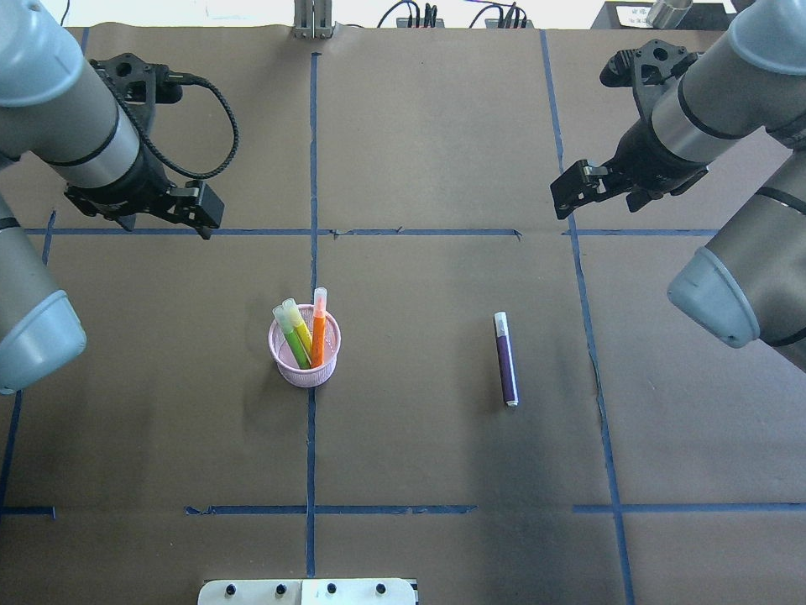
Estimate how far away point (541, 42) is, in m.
1.03
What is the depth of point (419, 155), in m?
0.94
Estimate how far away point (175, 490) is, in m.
0.76
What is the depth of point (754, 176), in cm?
93.6
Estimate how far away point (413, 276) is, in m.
0.87
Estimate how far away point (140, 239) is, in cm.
89.2
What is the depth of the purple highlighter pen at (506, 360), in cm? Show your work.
Endpoints: (500, 313), (512, 407)
True span ≈ 13.5 cm
Span in pixels = √((512 - 500)² + (407 - 313)²) = 95 px
Focal length ≈ 590 px
Depth = focal length · true span / span in pixels = 590 · 13.5 / 95 = 83.8 cm
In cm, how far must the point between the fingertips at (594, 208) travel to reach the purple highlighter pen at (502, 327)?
21.0
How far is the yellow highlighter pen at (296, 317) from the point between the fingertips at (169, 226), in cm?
19.3
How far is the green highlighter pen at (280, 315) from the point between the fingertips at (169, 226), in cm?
17.3
